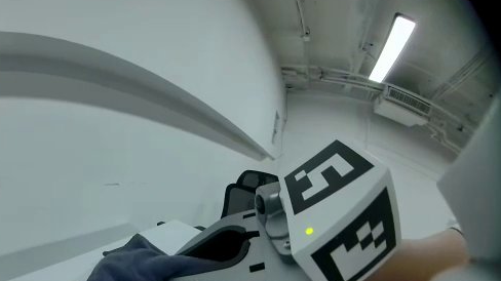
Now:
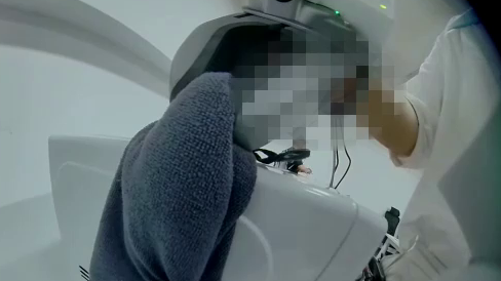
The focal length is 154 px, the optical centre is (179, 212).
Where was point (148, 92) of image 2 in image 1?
[157, 126]
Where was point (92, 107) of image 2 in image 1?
[85, 152]
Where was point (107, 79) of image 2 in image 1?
[101, 118]
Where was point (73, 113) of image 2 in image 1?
[62, 162]
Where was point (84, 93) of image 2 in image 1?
[74, 138]
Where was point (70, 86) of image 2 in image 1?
[55, 132]
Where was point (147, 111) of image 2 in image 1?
[156, 148]
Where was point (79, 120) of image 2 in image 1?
[70, 169]
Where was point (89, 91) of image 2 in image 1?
[80, 135]
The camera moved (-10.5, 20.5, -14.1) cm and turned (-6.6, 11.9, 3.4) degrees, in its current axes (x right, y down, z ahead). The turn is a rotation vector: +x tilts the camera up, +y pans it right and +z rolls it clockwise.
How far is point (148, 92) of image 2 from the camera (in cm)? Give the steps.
Match in image 1: (157, 126)
Lens distortion: too large to triangulate
Estimated depth ≈ 79.4 cm
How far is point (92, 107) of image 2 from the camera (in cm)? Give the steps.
Match in image 1: (85, 152)
Lens distortion: too large to triangulate
Estimated depth ≈ 56.8 cm
